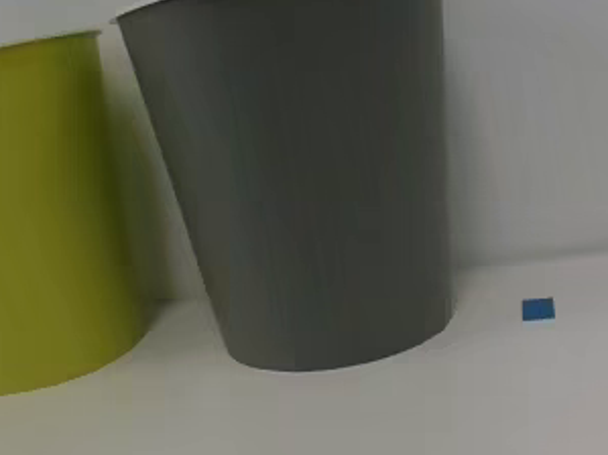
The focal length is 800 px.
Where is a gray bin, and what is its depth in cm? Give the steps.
Location: (304, 149)
Edge pixels: (177, 195), (443, 137)
Span in pixels = sqrt((443 - 177)^2 + (195 - 137)^2) = 272 px
Physical span: about 16.2 cm
Depth = focal length * physical span / span in pixels = 800 * 16.2 / 272 = 47.6 cm
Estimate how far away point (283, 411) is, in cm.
45.0
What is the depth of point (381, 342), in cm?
48.5
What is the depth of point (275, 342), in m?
0.497
